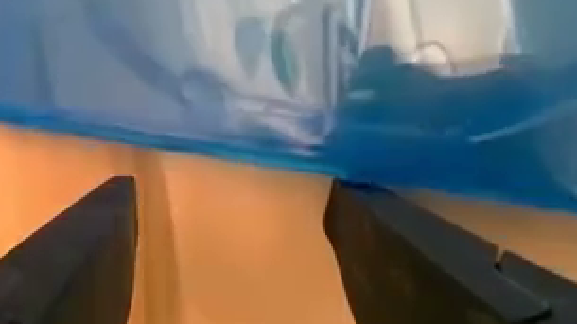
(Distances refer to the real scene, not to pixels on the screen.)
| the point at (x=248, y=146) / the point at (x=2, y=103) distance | 50 millimeters |
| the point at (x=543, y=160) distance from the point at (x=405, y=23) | 29 millimeters |
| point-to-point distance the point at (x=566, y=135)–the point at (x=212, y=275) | 61 millimeters |
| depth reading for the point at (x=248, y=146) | 109 millimeters |
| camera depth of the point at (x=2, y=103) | 114 millimeters |
